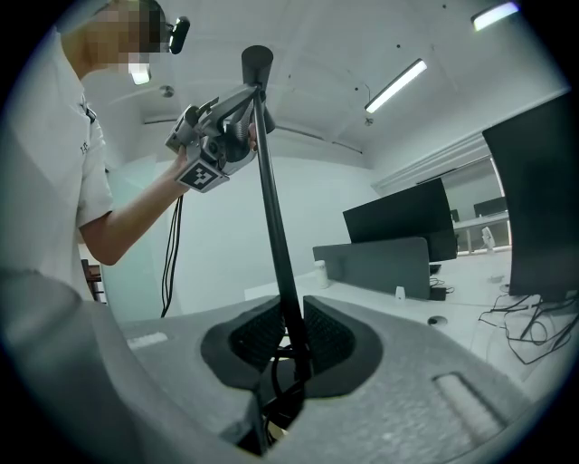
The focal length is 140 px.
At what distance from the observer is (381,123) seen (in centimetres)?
240.8

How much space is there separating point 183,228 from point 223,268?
2.387 feet

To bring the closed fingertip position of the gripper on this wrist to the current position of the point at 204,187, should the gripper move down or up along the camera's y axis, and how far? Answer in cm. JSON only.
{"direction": "up", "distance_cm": 13.1}

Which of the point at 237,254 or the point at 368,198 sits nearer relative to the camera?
the point at 237,254

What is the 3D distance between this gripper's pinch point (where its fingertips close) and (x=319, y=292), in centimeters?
76.0

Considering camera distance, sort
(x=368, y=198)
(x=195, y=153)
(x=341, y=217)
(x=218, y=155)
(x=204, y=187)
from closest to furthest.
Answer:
(x=195, y=153)
(x=218, y=155)
(x=204, y=187)
(x=341, y=217)
(x=368, y=198)

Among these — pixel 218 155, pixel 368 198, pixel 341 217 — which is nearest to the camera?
pixel 218 155

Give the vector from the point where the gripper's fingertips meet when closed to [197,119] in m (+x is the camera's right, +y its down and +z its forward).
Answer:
(-0.162, -0.253, 0.072)

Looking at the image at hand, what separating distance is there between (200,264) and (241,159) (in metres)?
1.70

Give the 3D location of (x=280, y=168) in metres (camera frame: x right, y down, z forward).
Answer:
(-0.179, -1.008, 2.136)

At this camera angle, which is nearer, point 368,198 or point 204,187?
point 204,187

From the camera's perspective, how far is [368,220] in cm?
77.0

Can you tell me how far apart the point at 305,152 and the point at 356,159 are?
5.279ft

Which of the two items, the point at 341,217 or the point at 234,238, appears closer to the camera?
the point at 234,238

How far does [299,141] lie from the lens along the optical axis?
8.249 ft

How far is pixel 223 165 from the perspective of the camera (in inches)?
8.27

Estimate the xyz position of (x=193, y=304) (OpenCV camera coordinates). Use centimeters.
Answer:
(-118.9, 92.1, 133.1)

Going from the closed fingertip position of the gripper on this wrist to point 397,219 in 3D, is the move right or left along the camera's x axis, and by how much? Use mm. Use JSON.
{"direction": "right", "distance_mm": 571}

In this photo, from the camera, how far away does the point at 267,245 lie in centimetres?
180.6

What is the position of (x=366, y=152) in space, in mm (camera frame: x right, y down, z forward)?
(2099, -2116, 3207)

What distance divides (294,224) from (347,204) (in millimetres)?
1231

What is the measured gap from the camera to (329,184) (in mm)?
2446

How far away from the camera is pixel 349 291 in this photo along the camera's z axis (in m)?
0.69

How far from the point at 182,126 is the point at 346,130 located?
3.69m

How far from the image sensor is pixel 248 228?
175.6cm

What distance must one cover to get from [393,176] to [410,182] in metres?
0.43

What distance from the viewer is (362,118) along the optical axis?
2279mm
